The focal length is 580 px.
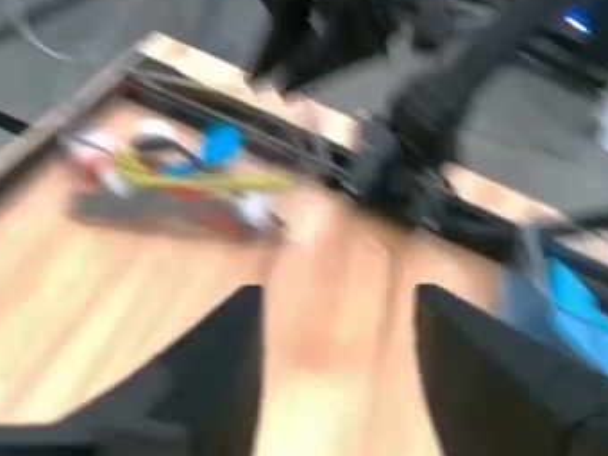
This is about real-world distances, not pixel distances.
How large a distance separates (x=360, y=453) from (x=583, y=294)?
359mm

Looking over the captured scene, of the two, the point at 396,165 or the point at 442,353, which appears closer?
the point at 442,353

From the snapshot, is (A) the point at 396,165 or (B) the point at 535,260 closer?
(B) the point at 535,260

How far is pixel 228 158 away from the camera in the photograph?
25.95 inches

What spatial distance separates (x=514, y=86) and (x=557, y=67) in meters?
0.629

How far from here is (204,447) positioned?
0.062 metres

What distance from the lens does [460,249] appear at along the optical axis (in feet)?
2.412

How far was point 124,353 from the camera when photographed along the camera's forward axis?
478 mm

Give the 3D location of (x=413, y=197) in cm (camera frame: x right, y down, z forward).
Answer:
(13.5, -3.8, 71.7)

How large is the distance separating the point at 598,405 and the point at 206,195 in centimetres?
56.1

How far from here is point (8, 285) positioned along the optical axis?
48.4 cm

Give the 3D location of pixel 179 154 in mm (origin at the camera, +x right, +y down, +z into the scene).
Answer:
(-140, -83, 646)

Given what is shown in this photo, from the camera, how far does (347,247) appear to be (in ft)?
2.185

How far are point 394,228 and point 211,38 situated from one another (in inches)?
74.63

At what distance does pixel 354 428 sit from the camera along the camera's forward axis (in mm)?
501

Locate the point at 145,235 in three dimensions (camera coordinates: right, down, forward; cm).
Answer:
(-15.9, 0.7, 57.6)

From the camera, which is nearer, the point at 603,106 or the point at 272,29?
the point at 272,29

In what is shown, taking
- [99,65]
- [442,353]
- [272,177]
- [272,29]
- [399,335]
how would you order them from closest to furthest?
[442,353]
[272,29]
[399,335]
[272,177]
[99,65]

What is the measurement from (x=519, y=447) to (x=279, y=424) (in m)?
0.435

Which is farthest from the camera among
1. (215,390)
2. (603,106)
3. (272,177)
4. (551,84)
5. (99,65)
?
(551,84)

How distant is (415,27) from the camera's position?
1.254 ft

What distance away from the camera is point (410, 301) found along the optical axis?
2.091ft

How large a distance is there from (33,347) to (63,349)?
0.075 feet
